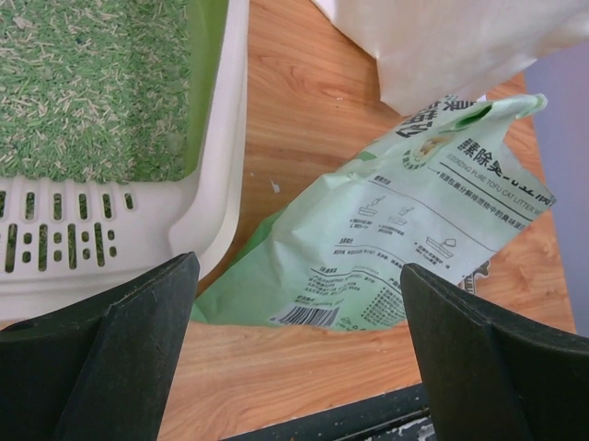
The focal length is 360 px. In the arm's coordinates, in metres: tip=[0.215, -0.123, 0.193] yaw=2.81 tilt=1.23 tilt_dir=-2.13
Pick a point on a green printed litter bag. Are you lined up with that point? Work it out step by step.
Green printed litter bag: at (436, 195)
Spot straight below the gripper: (183, 296)
Error right in the image ≈ 0.134 m
Error up in the image ≈ 0.072 m
Image right, in the arm's axes = (cos(yaw), sin(yaw)) = (cos(2.81), sin(2.81)) = (-0.946, 0.326)
Image up, in the arm's axes = (-sin(yaw), cos(yaw)) = (-0.326, -0.946)
Move = error right * image right + error up * image up = 0.134 * (-0.946, 0.326) + 0.072 * (-0.326, -0.946) = (-0.150, -0.024) m
New position = tip + move = (0.215, -0.123) + (-0.150, -0.024) = (0.065, -0.147) m
Distance to move = sqrt((-0.150)^2 + (-0.024)^2) = 0.152 m
Lined up (within 0.02 m)? 0.152 >= 0.02, so no
